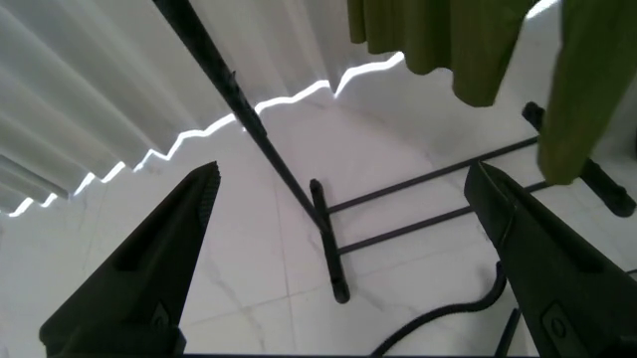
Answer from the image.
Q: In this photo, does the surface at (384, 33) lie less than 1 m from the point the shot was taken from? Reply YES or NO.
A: YES.
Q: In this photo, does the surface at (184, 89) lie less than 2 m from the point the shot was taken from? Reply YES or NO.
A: YES.
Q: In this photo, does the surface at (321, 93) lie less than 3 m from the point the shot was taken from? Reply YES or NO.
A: YES.
